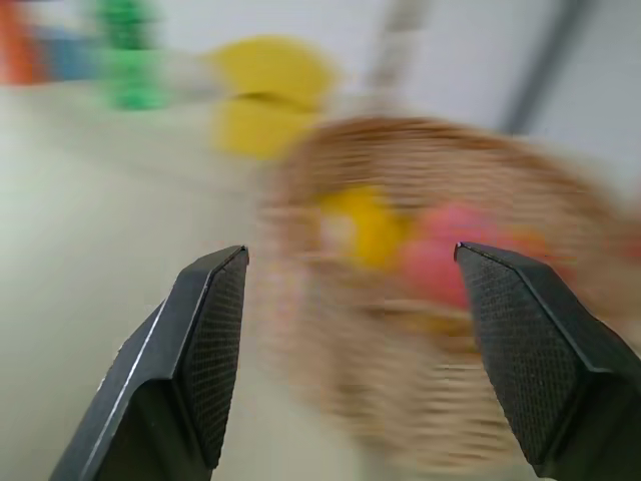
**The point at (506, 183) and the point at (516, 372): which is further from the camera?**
The point at (506, 183).

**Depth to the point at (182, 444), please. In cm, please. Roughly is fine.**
Around 6cm.

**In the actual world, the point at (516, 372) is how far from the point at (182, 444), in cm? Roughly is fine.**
Around 6cm.

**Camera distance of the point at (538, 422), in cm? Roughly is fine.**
Around 7cm.

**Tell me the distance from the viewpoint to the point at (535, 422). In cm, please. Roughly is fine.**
Around 7cm.

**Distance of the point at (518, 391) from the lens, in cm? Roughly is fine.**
Around 7cm.

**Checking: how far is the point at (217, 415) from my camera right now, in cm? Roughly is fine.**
Around 7cm.

